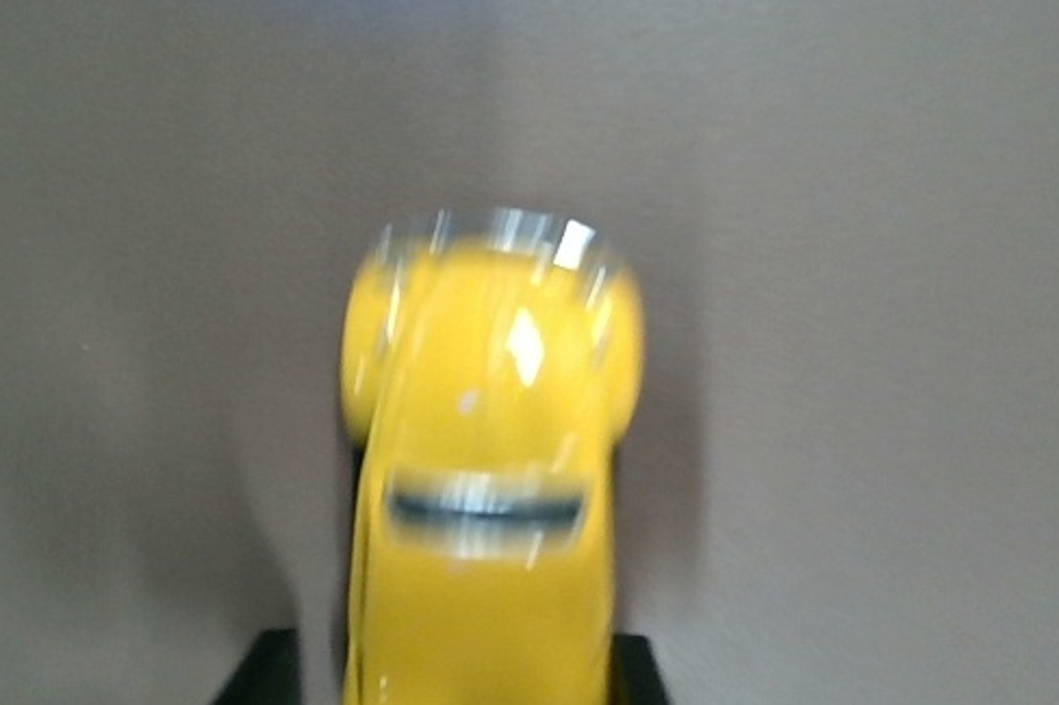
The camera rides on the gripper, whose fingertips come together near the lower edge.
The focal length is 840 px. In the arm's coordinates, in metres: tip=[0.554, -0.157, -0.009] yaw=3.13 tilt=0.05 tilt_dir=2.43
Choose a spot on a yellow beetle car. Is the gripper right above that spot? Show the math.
Yellow beetle car: pixel (493, 343)
Going straight down, the gripper lands at: (460, 675)
Offset right in the picture ≈ 0.006 m
Offset up in the picture ≈ 0.068 m
Picture right, in the arm's axes = (cos(yaw), sin(yaw)) = (cos(3.13), sin(3.13)) = (-1.000, 0.012)
Picture up, in the arm's axes = (-sin(yaw), cos(yaw)) = (-0.012, -1.000)
Move = offset right × picture right + offset up × picture up = 0.006 × (-1.000, 0.012) + 0.068 × (-0.012, -1.000) = (-0.007, -0.068) m
New position = tip + move = (0.554, -0.157) + (-0.007, -0.068) = (0.547, -0.225) m
Length of the move = √((-0.007)² + (-0.068)²) = 0.068 m
Lined up (within 0.02 m)? 0.068 ≥ 0.02, so no
